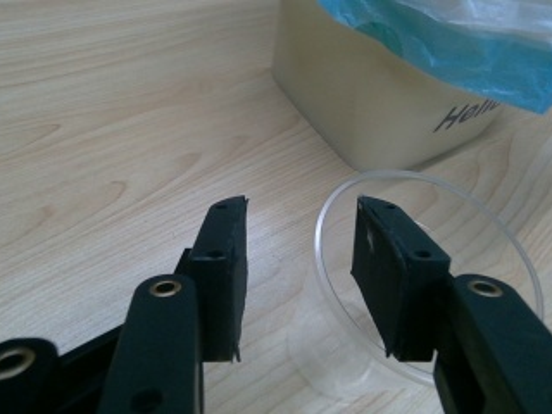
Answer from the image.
[INFO] bin visible: Y
